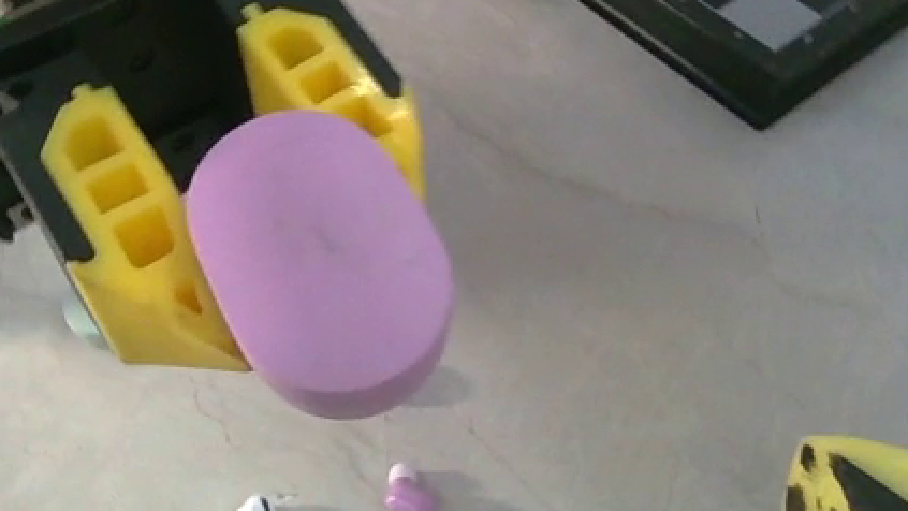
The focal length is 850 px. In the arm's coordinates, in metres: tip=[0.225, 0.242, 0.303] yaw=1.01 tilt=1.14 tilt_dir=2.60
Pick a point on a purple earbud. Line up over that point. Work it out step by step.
Purple earbud: at (413, 503)
Where the gripper would land: below the image
Offset right in the image ≈ 0.008 m
Offset up in the image ≈ 0.087 m
Image right, in the arm's axes = (cos(yaw), sin(yaw)) = (cos(1.01), sin(1.01)) = (0.532, 0.847)
Image up, in the arm's axes = (-sin(yaw), cos(yaw)) = (-0.847, 0.532)
Move = offset right × image right + offset up × image up = 0.008 × (0.532, 0.847) + 0.087 × (-0.847, 0.532) = (-0.069, 0.053) m
Target = tip + move = (0.225, 0.242) + (-0.069, 0.053) = (0.156, 0.295) m
Length of the move = √((-0.069)² + 0.053²) = 0.087 m
Lined up already (within 0.02 m)? 0.087 ≥ 0.02, so no
